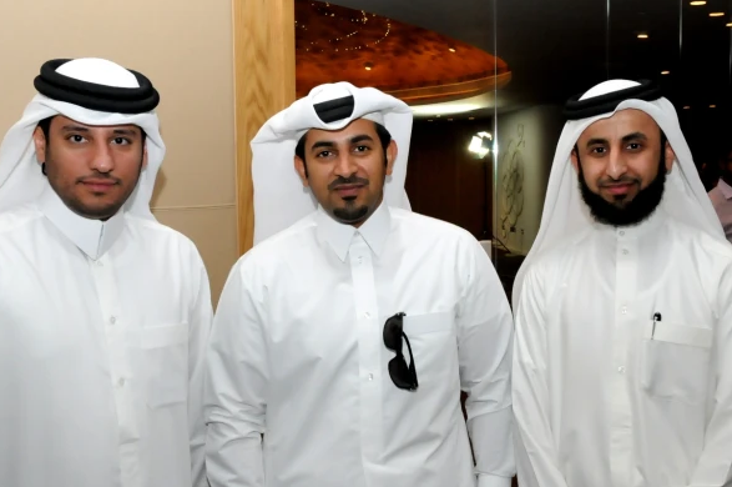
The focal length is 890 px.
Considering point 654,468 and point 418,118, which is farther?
point 418,118

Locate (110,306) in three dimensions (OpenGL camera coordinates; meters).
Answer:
(-0.55, -0.14, -1.92)

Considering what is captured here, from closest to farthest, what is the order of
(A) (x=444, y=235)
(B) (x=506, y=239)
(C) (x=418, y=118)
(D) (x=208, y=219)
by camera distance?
1. (A) (x=444, y=235)
2. (D) (x=208, y=219)
3. (C) (x=418, y=118)
4. (B) (x=506, y=239)

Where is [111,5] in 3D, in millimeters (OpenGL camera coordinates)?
(-669, 624, -2342)

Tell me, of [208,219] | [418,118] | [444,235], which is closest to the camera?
[444,235]

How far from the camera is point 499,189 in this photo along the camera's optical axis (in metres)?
3.78

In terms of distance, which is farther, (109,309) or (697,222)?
(697,222)

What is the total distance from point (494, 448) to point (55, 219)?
3.84 feet

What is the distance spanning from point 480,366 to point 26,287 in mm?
1081

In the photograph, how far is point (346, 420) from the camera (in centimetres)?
204

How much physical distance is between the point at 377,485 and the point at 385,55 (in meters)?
1.70

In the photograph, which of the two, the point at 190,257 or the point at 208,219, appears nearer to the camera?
the point at 190,257

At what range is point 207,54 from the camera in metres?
2.62

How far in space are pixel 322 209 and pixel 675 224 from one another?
890 mm

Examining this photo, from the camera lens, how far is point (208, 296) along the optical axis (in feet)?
7.21

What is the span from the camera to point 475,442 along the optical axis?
7.29 ft

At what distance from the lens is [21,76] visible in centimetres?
212

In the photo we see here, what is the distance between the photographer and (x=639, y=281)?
217 cm

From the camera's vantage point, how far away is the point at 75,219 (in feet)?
6.29

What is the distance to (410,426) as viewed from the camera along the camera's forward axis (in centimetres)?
206

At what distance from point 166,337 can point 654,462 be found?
3.81ft

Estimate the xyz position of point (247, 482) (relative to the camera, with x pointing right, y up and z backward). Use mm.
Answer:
(-277, -558, -2068)

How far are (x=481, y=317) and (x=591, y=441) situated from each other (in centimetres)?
39
